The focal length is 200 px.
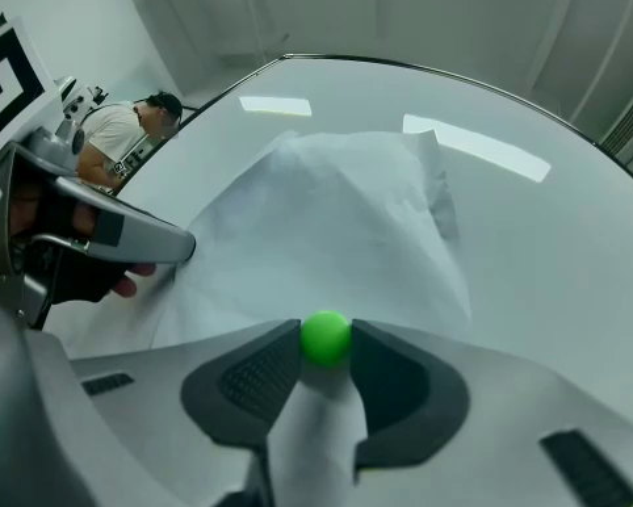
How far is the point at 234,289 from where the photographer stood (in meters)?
0.13

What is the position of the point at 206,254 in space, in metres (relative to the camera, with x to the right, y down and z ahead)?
(-0.083, 0.002, 0.142)

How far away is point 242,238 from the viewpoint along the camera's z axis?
0.463 ft

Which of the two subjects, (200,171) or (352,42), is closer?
(200,171)

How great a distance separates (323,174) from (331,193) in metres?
0.02

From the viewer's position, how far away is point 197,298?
133 millimetres

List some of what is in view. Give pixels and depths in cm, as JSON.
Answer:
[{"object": "sheet", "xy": [340, 231], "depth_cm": 12.9}]

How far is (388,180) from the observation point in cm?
13.4

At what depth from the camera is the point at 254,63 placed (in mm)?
2015

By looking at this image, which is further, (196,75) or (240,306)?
(196,75)

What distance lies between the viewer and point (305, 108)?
20.1 cm

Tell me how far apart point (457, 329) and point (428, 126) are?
18.5 centimetres

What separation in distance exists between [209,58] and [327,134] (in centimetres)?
392.3

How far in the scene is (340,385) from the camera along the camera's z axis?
0.10m

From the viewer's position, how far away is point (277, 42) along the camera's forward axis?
1.58 meters

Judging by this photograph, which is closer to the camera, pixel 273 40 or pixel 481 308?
pixel 481 308

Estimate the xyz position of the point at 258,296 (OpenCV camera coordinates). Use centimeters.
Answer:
(-3.7, 2.8, 12.6)

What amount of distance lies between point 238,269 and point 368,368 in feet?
0.33
